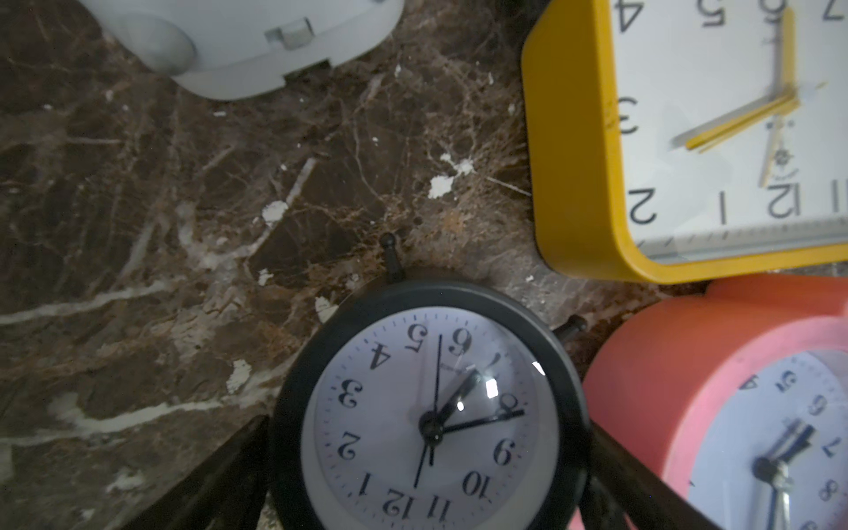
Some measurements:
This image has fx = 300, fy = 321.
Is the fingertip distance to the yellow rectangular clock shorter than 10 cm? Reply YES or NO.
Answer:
NO.
